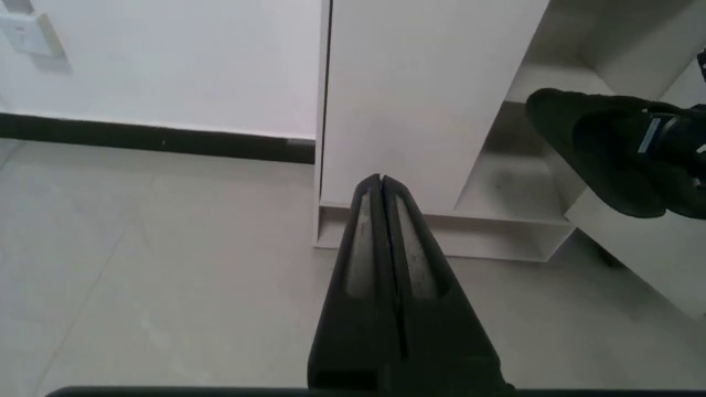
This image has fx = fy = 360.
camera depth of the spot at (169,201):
0.692m
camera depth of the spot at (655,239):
0.457m
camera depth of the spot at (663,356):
0.609m
